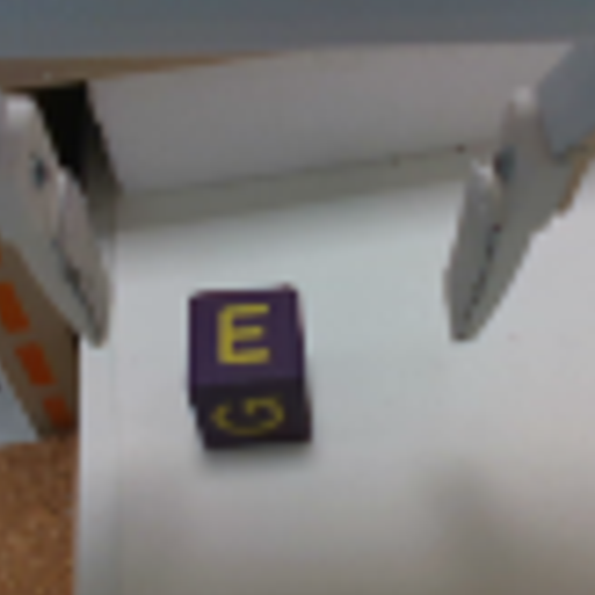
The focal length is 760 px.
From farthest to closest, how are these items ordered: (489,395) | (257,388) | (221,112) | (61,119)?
(61,119), (221,112), (489,395), (257,388)

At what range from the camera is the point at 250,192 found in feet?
1.010

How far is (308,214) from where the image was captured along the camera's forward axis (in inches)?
11.68

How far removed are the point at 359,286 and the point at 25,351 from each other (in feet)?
0.499

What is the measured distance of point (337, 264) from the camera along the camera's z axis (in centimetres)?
28.0

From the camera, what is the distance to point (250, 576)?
0.683 ft

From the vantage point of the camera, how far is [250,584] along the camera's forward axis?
20.7 centimetres

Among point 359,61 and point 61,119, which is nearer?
point 359,61

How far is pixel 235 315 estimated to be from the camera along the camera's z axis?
213 mm

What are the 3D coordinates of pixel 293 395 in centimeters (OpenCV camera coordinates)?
(-0.1, 2.7, 20.7)

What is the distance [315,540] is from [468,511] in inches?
1.73

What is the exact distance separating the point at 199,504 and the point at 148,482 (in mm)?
17

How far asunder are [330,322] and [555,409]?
7.8 cm

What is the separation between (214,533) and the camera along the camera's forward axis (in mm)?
217

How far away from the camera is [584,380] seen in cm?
23.9

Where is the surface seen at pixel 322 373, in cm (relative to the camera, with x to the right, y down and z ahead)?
(0.8, 2.5, 25.0)

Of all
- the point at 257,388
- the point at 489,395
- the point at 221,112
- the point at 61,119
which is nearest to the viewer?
the point at 257,388

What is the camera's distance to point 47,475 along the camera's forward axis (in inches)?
13.52

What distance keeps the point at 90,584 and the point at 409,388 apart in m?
0.110

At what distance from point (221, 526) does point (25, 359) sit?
155 mm

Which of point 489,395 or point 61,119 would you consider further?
point 61,119

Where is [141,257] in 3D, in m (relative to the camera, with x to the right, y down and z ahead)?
(-0.058, -0.015, 0.284)

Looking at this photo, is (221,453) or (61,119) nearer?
(221,453)
